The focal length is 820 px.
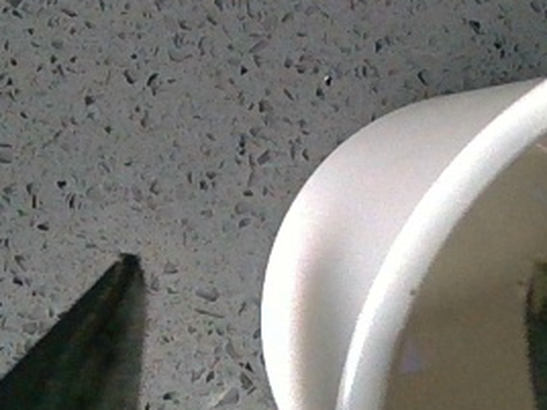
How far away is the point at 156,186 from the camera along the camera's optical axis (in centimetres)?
16.0

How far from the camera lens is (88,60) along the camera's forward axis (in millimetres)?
157

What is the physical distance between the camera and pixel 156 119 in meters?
0.159

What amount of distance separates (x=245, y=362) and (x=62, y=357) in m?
0.087

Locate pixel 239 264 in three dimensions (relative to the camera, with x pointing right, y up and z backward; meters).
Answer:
(-0.007, -0.011, -0.164)

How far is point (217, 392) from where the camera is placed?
0.165 metres

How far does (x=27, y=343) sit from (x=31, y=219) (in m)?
0.024

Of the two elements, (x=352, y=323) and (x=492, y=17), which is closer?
(x=352, y=323)

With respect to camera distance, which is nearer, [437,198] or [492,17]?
[437,198]

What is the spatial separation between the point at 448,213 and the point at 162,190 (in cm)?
9.0

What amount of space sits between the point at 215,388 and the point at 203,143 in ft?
0.158

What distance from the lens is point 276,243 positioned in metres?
0.155

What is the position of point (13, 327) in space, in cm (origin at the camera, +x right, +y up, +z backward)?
(-5.0, -2.3, -15.8)

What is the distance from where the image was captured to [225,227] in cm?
16.3

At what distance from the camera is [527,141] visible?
3.17 inches

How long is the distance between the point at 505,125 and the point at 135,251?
96 millimetres

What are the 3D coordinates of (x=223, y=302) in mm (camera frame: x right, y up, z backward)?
(-10, -19, -164)

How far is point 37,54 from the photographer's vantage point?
15.5 centimetres

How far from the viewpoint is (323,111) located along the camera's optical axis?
16.5 cm
